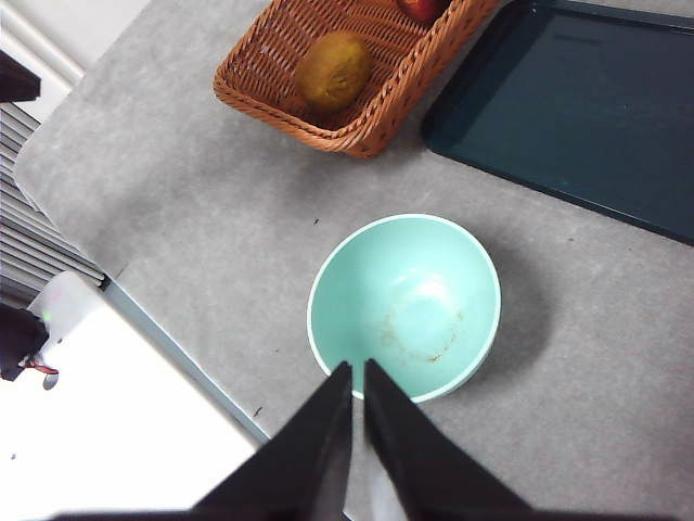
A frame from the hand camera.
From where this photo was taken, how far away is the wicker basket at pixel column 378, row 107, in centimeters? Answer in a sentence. From where the picture was taken, the wicker basket at pixel column 378, row 107 is about 36 centimetres away.
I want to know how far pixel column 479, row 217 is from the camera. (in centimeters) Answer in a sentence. Relative to the camera, pixel column 479, row 217 sits at a depth of 36 centimetres.
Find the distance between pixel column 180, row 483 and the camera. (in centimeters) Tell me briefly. Pixel column 180, row 483 is at a depth of 36 centimetres.
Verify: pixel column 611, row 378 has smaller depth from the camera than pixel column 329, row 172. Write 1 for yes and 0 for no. 1
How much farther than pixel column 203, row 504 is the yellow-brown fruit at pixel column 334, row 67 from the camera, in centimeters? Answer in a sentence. The yellow-brown fruit at pixel column 334, row 67 is more remote from the camera than pixel column 203, row 504 by 34 centimetres.
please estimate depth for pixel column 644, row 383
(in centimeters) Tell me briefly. The depth at pixel column 644, row 383 is 27 centimetres.
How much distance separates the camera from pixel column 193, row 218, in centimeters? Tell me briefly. Pixel column 193, row 218 is at a depth of 47 centimetres.
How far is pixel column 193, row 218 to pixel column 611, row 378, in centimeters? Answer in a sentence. The direct distance between pixel column 193, row 218 and pixel column 611, row 378 works out to 37 centimetres.
